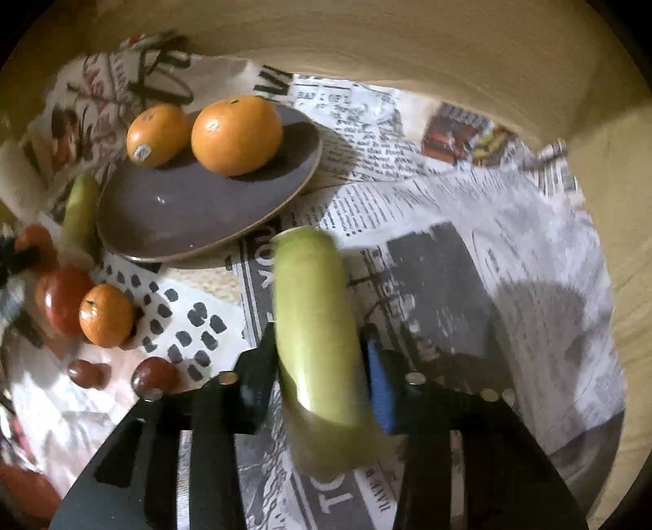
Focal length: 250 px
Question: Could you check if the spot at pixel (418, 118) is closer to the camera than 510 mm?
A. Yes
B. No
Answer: A. Yes

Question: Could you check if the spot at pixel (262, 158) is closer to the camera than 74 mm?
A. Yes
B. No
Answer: B. No

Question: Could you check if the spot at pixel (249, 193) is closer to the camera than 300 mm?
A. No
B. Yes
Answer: B. Yes

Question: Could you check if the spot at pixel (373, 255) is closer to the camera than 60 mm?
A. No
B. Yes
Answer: A. No

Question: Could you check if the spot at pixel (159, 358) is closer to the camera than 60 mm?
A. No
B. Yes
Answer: A. No

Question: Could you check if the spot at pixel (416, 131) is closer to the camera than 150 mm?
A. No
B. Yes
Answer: A. No

